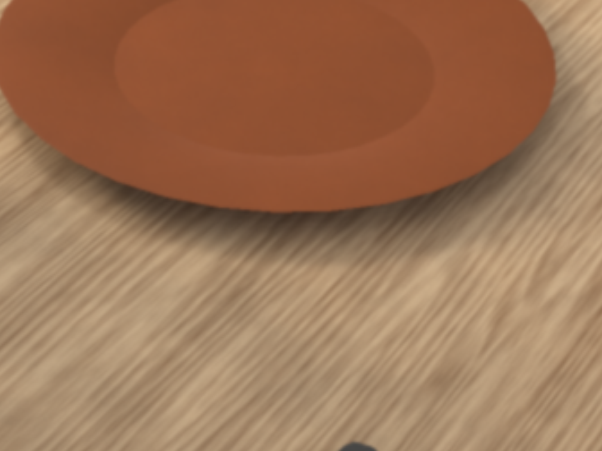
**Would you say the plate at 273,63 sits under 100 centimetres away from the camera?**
Yep

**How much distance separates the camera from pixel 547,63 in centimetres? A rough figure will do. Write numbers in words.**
Seventy-eight centimetres

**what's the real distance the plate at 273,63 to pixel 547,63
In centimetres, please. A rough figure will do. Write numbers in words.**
Twelve centimetres

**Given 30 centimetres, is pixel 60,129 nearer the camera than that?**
Nope

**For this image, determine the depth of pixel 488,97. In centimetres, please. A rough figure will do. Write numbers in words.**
Seventy-six centimetres

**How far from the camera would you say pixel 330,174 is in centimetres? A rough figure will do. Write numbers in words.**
Seventy-one centimetres

